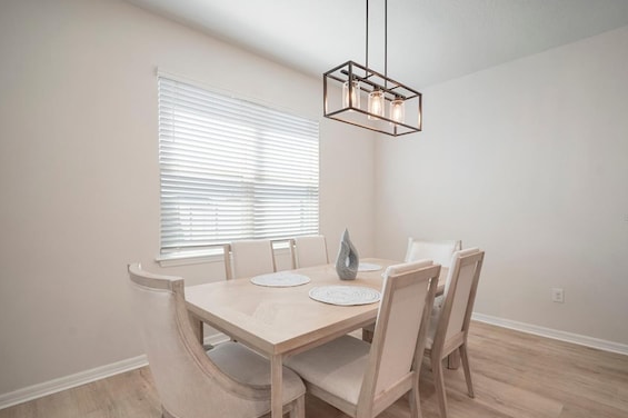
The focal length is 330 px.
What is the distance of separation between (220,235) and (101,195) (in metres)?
0.96

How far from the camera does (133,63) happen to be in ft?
7.76

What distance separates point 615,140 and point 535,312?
1606 mm

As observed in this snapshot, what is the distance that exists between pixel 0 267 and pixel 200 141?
1.52 m

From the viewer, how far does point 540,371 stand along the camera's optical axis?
2306 mm

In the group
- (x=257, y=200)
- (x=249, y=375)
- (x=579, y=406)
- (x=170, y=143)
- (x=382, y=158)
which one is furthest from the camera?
(x=382, y=158)

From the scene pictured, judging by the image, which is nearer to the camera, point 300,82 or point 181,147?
point 181,147

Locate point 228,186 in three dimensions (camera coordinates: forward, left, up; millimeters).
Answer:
(2916, 760, 198)

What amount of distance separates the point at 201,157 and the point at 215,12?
107 cm

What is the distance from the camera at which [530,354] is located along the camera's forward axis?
2.60 metres

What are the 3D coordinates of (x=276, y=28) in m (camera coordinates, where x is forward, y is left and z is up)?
(2.67, 0.30, 1.43)

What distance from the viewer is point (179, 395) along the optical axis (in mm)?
1113

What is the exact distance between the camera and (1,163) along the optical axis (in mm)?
1864

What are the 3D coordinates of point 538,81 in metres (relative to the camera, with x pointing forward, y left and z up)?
(3.10, -2.06, 1.16)

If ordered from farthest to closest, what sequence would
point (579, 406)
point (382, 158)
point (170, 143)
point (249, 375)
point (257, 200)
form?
point (382, 158) > point (257, 200) > point (170, 143) > point (579, 406) > point (249, 375)

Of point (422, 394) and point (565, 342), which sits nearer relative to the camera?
point (422, 394)

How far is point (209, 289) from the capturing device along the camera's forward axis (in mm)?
1765

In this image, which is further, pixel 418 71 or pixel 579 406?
pixel 418 71

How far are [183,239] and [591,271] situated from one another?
340cm

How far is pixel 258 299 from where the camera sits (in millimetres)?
1591

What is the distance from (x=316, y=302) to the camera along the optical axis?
1.54m

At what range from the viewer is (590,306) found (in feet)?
9.20

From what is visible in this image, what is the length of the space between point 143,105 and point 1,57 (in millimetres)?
764
